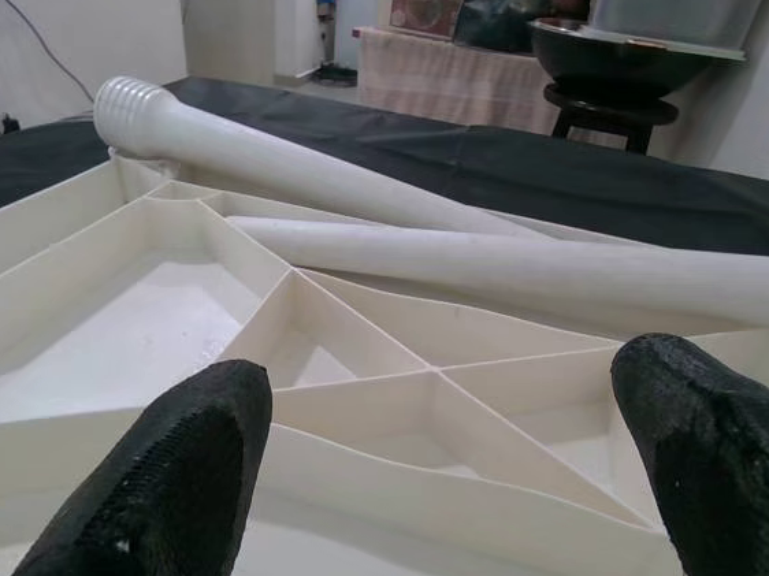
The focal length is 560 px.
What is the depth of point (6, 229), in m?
0.310
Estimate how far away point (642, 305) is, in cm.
29.3
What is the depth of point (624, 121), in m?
1.062
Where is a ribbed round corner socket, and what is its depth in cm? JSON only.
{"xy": [123, 100], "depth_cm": 37.5}
